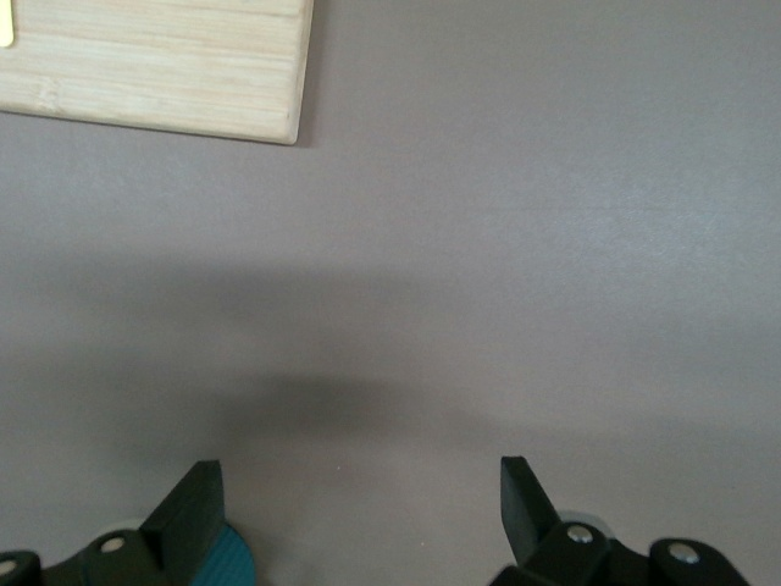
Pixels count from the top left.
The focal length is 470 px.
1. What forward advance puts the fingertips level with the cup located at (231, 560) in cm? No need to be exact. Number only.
10
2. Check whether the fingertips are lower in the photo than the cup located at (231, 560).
no
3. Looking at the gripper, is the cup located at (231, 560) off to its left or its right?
left
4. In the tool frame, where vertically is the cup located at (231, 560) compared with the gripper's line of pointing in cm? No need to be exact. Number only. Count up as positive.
-11
